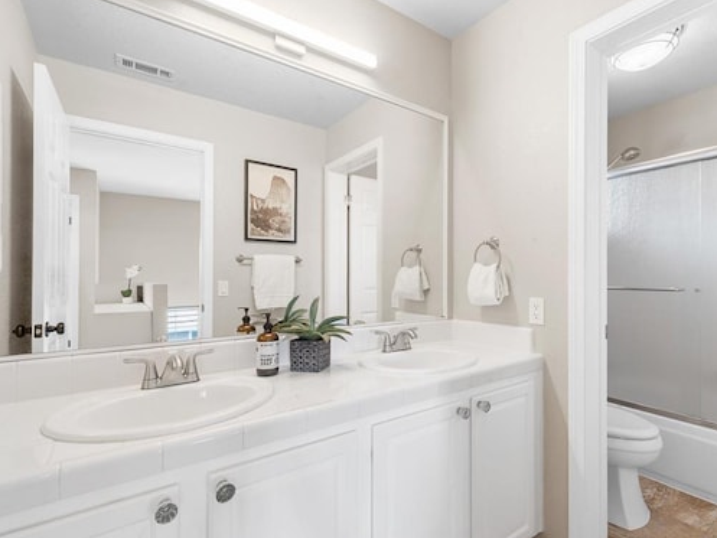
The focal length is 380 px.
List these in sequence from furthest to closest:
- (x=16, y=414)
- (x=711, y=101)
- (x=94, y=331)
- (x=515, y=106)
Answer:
1. (x=711, y=101)
2. (x=515, y=106)
3. (x=94, y=331)
4. (x=16, y=414)

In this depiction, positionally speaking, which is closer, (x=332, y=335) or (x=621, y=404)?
(x=332, y=335)

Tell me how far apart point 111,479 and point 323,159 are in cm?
129

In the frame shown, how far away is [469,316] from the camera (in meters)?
1.87

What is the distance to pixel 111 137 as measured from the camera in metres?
1.25

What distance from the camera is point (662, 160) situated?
2.27 meters

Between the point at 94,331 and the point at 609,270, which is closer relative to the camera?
the point at 94,331

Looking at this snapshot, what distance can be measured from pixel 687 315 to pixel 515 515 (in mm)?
1859

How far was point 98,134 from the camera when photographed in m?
1.23

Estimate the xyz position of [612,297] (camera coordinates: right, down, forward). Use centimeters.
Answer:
(186, 21, 263)

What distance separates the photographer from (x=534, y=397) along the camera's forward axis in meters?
1.46

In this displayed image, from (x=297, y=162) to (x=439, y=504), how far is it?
1343 millimetres

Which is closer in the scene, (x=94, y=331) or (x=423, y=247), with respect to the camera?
(x=94, y=331)

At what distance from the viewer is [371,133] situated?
1.77m

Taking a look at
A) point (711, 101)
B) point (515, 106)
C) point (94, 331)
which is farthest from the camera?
point (711, 101)

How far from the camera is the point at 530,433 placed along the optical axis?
1.43m

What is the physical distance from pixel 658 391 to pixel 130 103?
3181mm

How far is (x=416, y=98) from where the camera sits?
6.23 feet

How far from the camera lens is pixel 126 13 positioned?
1.27 meters

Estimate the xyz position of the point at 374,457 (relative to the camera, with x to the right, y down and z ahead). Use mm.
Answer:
(47, 522, 1034)

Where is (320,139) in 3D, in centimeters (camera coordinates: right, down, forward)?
(-15, -54, 163)

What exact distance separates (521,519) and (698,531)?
93 cm

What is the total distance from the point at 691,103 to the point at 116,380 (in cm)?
341
